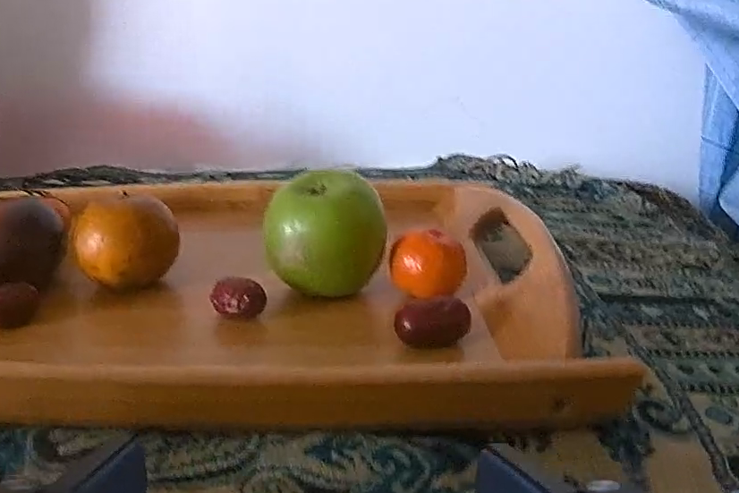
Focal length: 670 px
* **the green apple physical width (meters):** 0.056
